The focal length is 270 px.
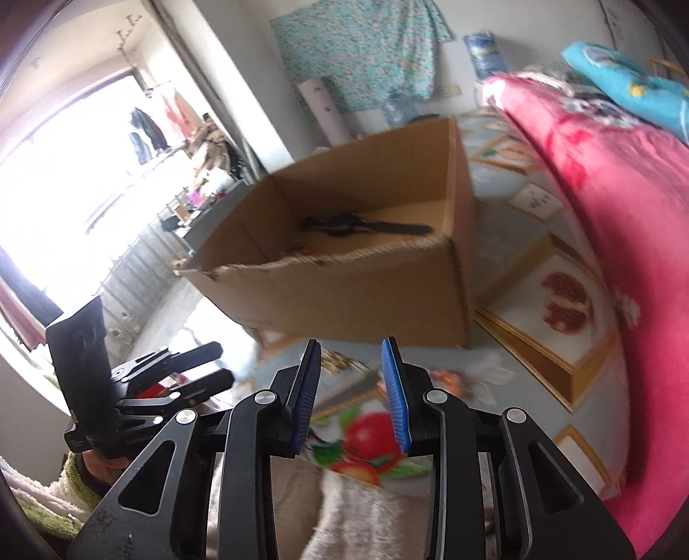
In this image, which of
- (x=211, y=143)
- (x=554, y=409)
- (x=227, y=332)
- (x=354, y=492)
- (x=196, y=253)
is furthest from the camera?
(x=211, y=143)

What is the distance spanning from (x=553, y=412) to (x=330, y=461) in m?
0.163

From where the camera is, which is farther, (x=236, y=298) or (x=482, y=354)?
(x=236, y=298)

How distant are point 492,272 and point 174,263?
271.1 cm

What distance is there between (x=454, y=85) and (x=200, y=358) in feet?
7.273

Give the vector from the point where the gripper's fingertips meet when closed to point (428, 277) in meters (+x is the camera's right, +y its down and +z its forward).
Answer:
(0.039, -0.039, 0.006)

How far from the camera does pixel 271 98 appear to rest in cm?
153.1

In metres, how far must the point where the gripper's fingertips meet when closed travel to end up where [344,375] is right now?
0.098

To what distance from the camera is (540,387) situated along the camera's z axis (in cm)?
13.6

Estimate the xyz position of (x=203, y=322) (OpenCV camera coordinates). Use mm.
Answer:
(-241, 64, 380)

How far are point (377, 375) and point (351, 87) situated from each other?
2.201 m

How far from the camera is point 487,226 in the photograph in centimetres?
25.4

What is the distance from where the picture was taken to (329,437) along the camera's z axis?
181 millimetres

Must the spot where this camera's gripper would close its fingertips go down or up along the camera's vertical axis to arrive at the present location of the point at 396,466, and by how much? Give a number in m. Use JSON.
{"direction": "down", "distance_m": 0.088}

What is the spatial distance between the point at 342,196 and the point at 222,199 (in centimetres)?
138.9

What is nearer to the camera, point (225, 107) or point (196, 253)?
point (196, 253)

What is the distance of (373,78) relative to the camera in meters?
1.589

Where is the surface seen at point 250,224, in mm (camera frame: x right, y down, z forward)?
(-145, -84, 352)

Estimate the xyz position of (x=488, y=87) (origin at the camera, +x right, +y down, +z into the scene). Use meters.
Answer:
(0.443, -0.636, 0.596)

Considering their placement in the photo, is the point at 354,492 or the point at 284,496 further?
the point at 284,496

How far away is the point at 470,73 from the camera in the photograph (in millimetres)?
1352

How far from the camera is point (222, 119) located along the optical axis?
5.015 feet

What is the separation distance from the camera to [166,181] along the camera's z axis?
2.057m

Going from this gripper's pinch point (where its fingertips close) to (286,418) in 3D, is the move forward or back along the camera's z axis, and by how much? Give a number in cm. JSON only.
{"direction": "back", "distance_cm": 6.1}

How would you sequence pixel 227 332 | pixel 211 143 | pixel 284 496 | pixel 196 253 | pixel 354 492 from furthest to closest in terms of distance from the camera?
pixel 211 143 → pixel 227 332 → pixel 196 253 → pixel 284 496 → pixel 354 492

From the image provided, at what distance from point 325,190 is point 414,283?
10.92 inches

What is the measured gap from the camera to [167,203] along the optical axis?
6.884ft
